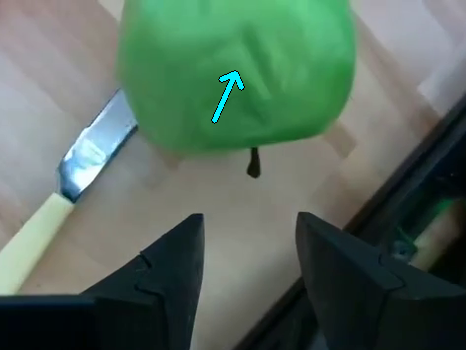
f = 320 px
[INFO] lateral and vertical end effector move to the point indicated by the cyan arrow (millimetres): left 8 / up 52
